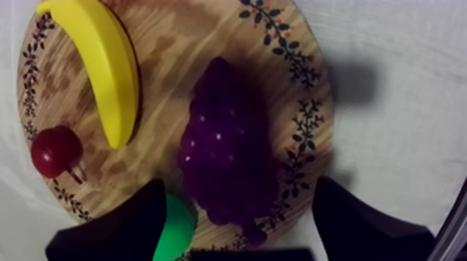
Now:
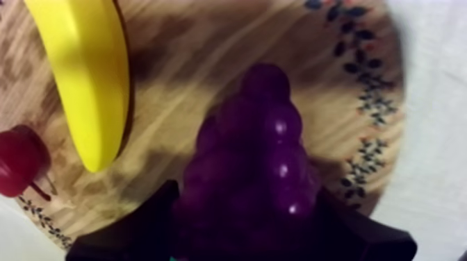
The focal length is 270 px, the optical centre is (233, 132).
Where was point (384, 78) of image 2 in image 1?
[304, 53]
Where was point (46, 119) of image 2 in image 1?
[80, 117]
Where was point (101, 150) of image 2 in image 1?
[121, 125]
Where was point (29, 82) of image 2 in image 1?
[67, 91]
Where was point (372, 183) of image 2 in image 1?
[317, 136]
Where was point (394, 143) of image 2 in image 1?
[325, 101]
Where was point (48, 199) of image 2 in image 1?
[80, 183]
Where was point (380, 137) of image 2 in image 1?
[313, 98]
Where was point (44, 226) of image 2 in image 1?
[75, 211]
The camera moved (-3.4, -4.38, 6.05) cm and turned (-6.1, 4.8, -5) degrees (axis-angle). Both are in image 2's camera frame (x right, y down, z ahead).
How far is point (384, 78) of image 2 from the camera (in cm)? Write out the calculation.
Same point in image 1: (304, 53)
Lens distortion: too large to triangulate
Depth ≈ 11.6 cm
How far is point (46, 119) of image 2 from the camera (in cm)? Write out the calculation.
Same point in image 1: (80, 117)
Lens distortion: too large to triangulate
Depth ≈ 16.0 cm
